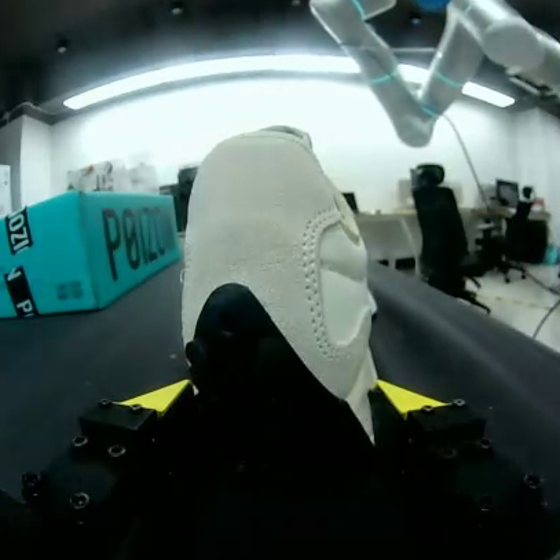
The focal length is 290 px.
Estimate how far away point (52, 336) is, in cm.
24.2
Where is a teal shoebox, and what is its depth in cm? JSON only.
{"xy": [65, 253], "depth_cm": 29.9}
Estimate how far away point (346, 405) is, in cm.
7.0
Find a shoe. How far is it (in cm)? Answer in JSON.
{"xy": [273, 229], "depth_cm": 6.5}
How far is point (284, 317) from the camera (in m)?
0.07
